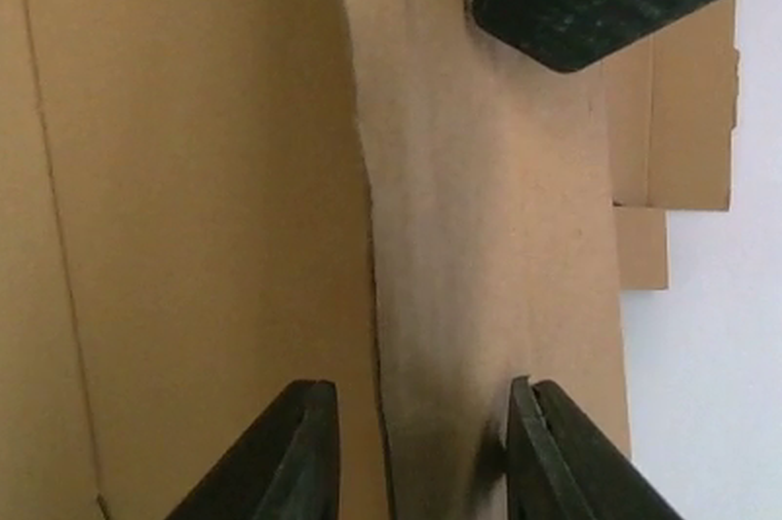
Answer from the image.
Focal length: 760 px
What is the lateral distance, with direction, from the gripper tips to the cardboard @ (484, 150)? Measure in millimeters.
Right 8 mm.
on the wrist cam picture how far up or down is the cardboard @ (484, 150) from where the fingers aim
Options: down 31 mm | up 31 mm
up 31 mm
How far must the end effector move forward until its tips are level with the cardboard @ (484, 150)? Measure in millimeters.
14 mm.
